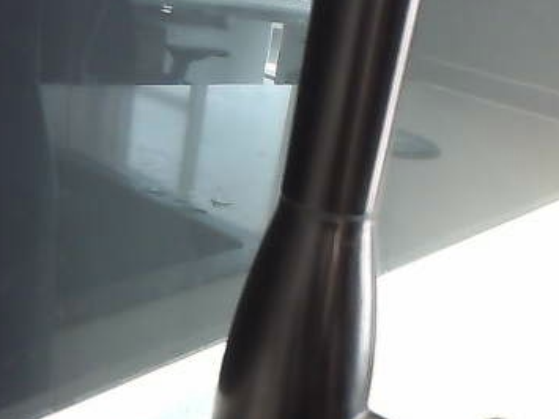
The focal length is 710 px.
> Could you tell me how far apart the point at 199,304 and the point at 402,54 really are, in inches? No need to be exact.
6
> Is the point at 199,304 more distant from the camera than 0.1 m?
yes
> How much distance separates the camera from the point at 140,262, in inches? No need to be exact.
9
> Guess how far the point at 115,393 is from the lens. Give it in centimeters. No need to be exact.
24
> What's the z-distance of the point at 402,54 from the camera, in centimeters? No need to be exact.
16
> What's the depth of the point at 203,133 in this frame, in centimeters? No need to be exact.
24
